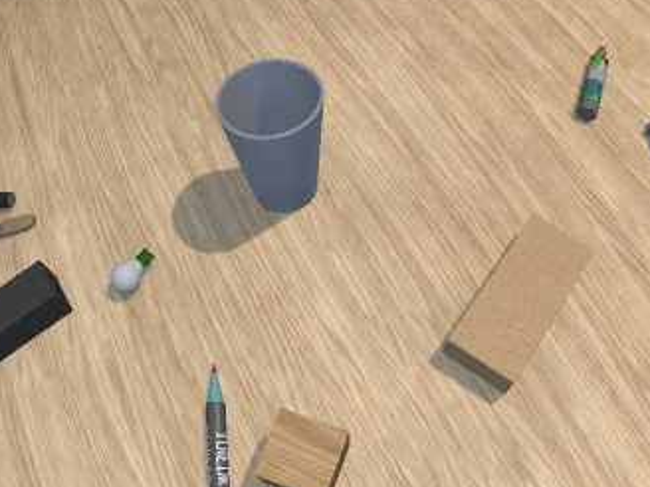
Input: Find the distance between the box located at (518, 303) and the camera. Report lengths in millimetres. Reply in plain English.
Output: Its depth is about 408 mm.
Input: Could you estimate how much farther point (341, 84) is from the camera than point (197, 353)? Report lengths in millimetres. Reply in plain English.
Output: Estimated 114 mm.
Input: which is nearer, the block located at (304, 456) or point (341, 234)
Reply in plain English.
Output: Should be the block located at (304, 456).
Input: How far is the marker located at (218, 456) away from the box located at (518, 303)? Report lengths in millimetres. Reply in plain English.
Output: Looks like 224 mm.
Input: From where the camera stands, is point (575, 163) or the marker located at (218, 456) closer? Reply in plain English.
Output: The closer one is the marker located at (218, 456).
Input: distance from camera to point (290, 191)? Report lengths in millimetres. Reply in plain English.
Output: I'd estimate 453 mm.
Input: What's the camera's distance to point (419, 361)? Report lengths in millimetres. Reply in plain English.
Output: Its depth is about 421 mm.
